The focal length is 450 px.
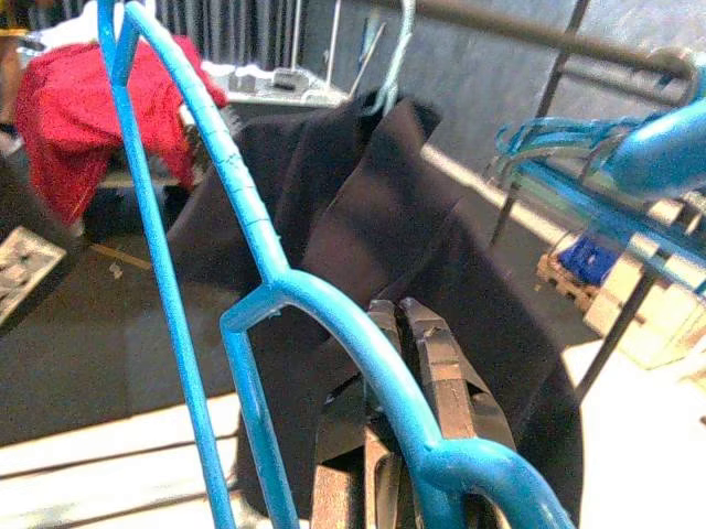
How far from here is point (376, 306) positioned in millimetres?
110

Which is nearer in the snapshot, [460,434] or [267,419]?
[460,434]

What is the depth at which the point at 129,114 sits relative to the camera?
18.9cm

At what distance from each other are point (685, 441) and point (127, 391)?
1318 millimetres

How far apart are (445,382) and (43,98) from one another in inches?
51.53

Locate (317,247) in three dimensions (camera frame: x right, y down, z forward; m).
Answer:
(-0.027, -0.007, 0.331)

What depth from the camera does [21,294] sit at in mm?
440

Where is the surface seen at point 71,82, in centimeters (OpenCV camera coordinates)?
(-69.8, -43.0, 109.3)

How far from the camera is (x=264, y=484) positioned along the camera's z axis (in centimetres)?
11.8

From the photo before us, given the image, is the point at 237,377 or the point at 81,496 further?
the point at 81,496

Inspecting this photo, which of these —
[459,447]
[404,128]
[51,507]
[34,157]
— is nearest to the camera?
[459,447]

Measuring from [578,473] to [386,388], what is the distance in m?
0.307

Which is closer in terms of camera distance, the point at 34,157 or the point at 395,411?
the point at 395,411

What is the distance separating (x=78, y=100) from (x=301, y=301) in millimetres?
1255

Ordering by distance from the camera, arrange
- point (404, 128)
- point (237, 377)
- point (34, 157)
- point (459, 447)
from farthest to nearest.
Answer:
point (34, 157)
point (404, 128)
point (237, 377)
point (459, 447)

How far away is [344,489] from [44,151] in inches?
50.82

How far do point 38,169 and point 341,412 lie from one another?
4.341 ft

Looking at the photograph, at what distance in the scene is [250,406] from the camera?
0.122 metres

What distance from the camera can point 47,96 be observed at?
106.5 centimetres

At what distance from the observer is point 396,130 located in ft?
1.009

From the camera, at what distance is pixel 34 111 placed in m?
1.085

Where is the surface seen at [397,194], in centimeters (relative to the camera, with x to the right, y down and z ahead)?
(3.2, -4.6, 32.7)

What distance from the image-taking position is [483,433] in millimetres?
67
